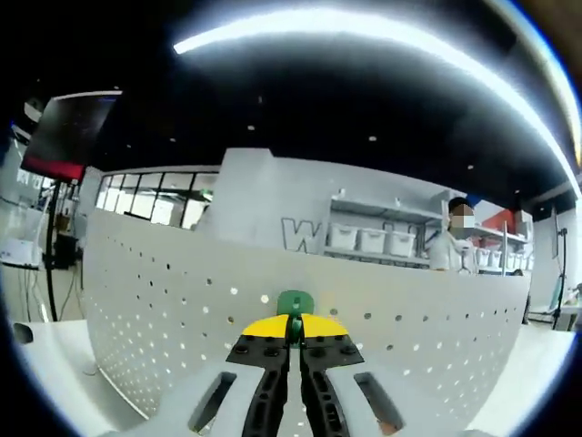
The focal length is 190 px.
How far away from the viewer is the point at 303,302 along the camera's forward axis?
123mm

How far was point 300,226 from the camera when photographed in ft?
8.779

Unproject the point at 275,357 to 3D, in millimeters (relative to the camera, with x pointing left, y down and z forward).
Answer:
(7, 51, 62)

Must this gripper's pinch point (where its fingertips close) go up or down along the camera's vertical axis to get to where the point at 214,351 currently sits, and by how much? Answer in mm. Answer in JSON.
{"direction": "down", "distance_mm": 58}

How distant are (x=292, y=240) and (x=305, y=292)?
253.2 centimetres

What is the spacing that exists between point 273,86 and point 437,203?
259.2 cm

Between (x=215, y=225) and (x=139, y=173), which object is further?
(x=139, y=173)

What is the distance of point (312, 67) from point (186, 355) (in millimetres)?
2051

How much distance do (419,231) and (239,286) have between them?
2977mm

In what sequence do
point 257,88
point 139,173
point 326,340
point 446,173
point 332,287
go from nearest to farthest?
point 326,340
point 332,287
point 257,88
point 446,173
point 139,173

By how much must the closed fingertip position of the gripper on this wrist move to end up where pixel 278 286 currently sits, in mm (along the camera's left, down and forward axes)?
(23, -11, 10)

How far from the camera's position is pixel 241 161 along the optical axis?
277.9 centimetres

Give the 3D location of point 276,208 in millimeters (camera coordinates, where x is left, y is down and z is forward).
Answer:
(250, -257, 2769)

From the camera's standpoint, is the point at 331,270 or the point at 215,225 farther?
the point at 215,225

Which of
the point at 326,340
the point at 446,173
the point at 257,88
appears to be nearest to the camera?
the point at 326,340

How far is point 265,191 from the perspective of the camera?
108.34 inches

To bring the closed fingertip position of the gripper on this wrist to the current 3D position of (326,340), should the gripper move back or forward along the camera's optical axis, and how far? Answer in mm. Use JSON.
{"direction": "back", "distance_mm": 53}

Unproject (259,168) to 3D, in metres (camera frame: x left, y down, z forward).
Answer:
(0.511, -0.840, 2.729)

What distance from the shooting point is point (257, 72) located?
4.863 ft

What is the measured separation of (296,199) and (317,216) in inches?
15.15

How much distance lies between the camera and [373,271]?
0.424 ft

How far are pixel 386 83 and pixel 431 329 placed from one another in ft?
6.769

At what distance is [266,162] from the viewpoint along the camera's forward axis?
2.798 m

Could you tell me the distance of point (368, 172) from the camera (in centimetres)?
265.6

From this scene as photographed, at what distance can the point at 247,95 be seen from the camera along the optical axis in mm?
1807

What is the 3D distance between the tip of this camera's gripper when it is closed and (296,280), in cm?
2.0
